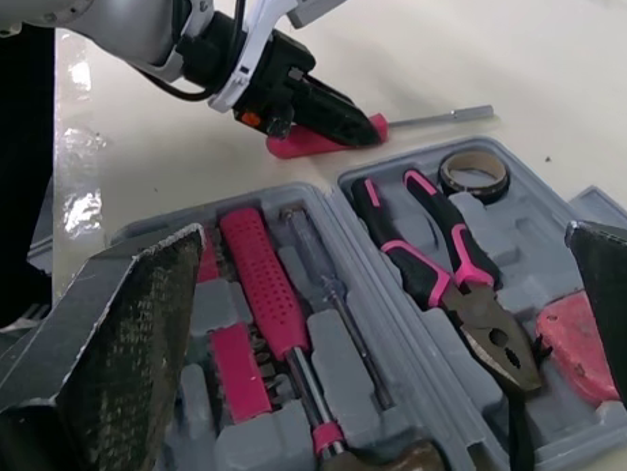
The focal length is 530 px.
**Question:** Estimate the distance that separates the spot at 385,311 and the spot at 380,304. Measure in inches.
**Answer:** I get 0.2 inches.

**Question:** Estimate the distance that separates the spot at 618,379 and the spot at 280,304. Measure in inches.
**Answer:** I get 7.3 inches.

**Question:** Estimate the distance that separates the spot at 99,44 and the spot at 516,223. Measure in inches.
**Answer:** I get 10.3 inches.

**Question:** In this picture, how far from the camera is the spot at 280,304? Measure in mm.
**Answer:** Close to 258 millimetres.

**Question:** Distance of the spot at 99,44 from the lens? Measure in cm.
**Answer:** 31.0 centimetres.

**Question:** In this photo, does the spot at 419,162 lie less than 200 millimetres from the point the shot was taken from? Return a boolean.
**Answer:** False

